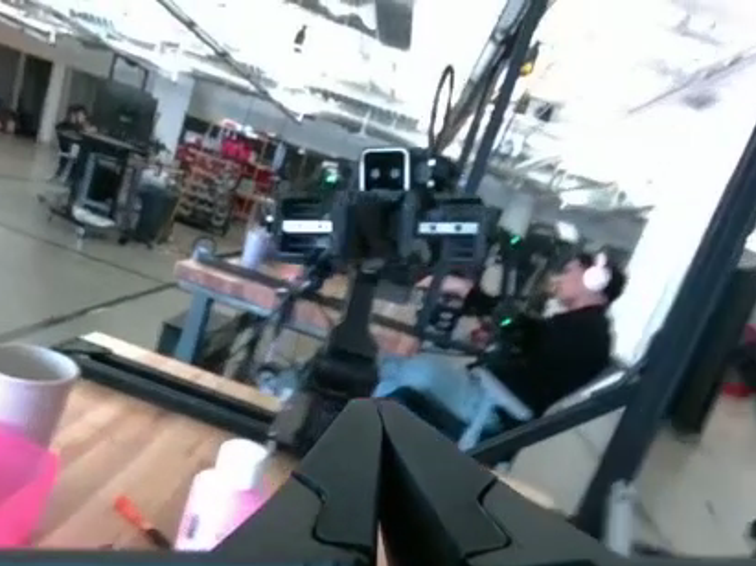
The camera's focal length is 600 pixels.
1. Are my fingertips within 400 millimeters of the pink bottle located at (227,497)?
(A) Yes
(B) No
(A) Yes
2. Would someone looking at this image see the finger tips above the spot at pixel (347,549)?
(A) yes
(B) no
(A) yes
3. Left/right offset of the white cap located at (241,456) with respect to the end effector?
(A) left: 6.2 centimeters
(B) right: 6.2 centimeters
(A) left: 6.2 centimeters
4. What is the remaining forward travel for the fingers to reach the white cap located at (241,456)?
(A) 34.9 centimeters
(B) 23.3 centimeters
(B) 23.3 centimeters
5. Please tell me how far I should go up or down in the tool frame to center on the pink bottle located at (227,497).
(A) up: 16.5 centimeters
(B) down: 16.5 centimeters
(B) down: 16.5 centimeters
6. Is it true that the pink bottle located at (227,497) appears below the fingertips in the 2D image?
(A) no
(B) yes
(B) yes
